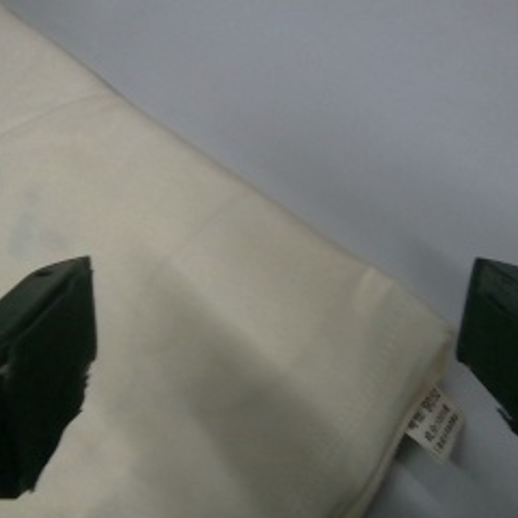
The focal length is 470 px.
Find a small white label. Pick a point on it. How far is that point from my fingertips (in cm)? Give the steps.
Where the fingertips would meet: at (267, 285), depth ≈ 11.2 cm
Small white label: at (434, 424), depth ≈ 11.6 cm
Ahead = object depth - fingertip depth = 11.6 - 11.2 = 0.4 cm
Right of the fingertips ≈ 4.2 cm
Down from the fingertips ≈ 3.5 cm
Total distance = √(ahead² + right² + down²) = √(0.4² + 4.2² + 3.5²) = 5.5 cm
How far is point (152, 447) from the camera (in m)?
0.123
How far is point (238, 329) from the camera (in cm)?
13.5
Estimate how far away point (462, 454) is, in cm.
11.3
